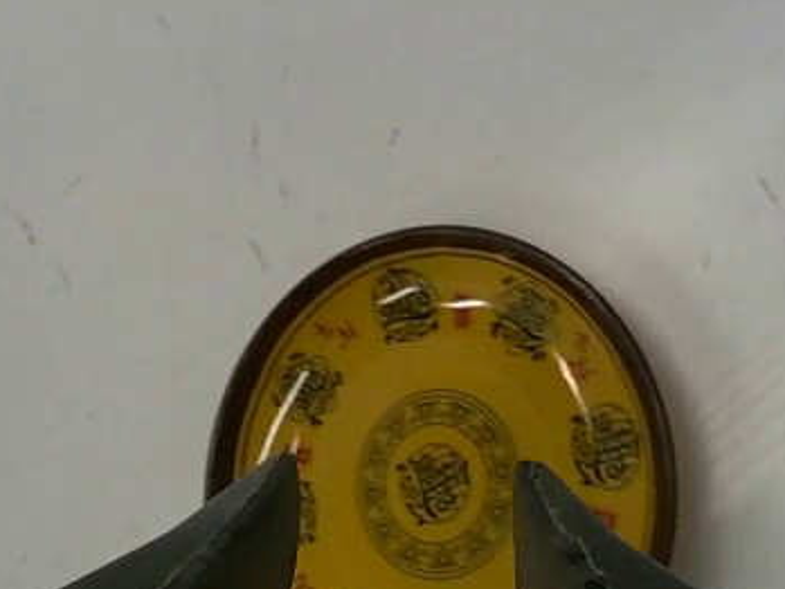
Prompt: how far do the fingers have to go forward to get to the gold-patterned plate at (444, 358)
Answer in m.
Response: 0.089 m

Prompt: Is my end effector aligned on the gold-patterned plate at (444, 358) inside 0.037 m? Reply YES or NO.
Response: NO

